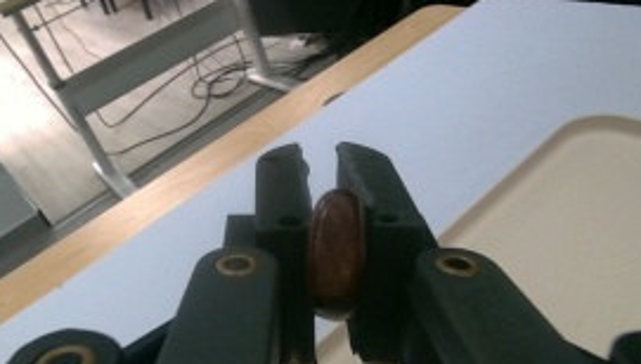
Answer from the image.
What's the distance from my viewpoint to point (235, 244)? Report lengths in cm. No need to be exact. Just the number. 9
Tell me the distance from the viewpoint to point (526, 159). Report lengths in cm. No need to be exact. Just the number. 38
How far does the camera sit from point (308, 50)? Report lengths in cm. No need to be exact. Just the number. 233
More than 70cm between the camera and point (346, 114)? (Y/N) N.
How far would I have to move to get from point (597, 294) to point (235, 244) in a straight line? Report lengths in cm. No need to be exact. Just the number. 27
